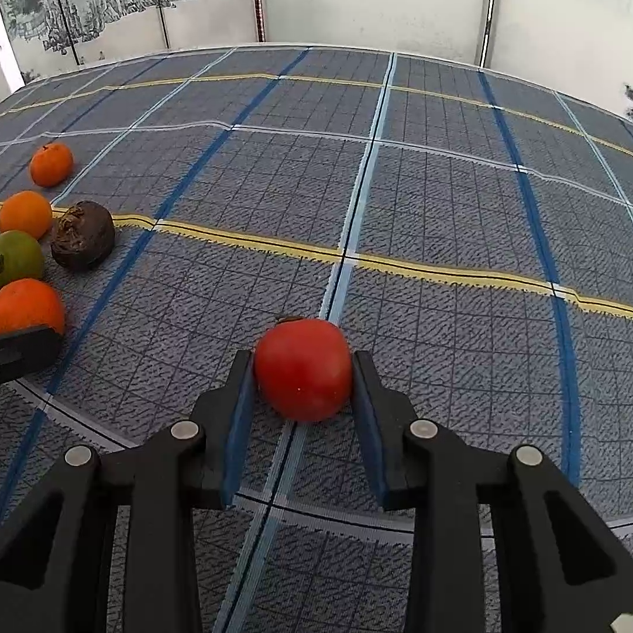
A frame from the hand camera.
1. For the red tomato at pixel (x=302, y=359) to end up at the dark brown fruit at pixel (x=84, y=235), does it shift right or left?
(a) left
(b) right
(a) left
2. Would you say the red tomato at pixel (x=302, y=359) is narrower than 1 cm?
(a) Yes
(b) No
(b) No
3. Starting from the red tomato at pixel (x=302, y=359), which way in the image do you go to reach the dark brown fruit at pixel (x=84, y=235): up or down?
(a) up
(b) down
(a) up
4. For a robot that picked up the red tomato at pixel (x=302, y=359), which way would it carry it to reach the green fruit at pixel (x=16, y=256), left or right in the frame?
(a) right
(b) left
(b) left
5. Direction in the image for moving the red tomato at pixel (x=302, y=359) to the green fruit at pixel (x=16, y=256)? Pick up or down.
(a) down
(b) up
(b) up
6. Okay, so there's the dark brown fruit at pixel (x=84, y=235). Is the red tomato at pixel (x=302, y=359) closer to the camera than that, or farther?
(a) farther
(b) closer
(b) closer
